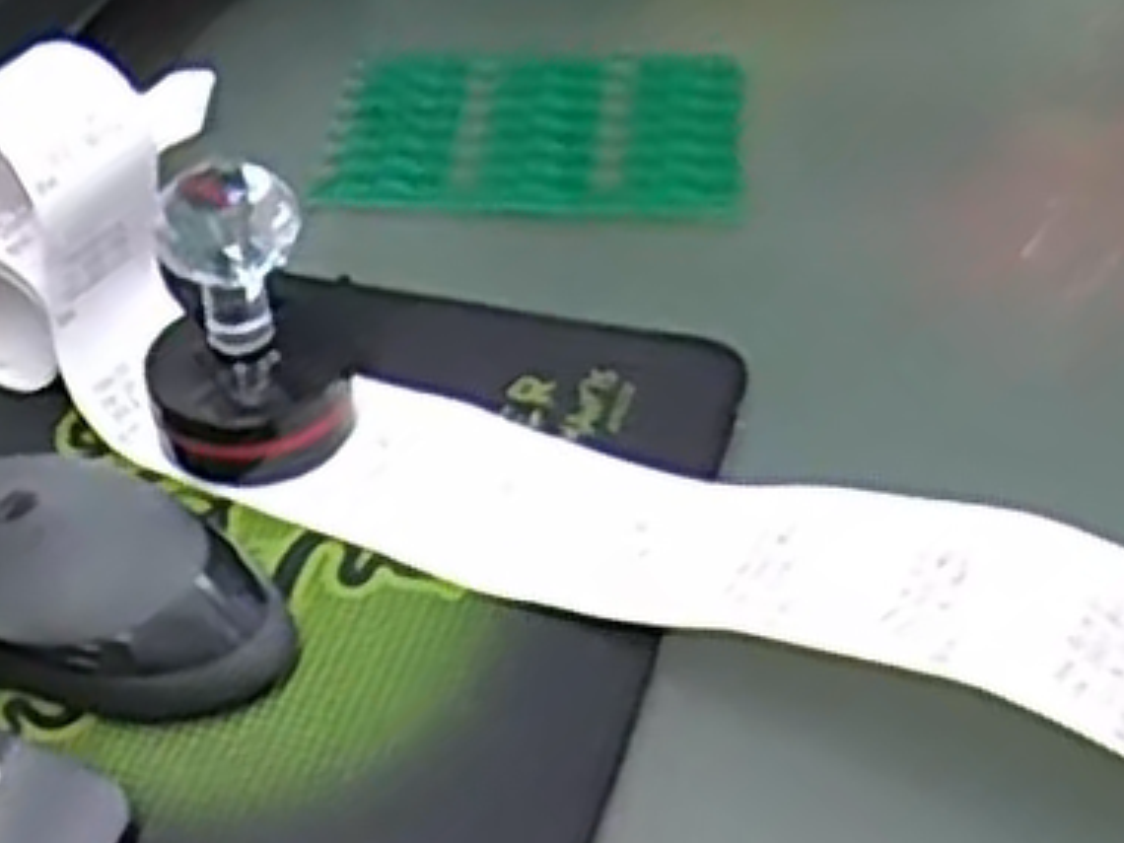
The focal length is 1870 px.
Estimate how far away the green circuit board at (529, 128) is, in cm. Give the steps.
Opposite edges: (330, 136), (741, 138)
Real size ≈ 12.8 cm
Size in pixels = sqrt((741 - 330)^2 + (138 - 136)^2) = 411 px
Distance = focal length * real size / size in pixels = 1870 * 12.8 / 411 = 58.2 cm
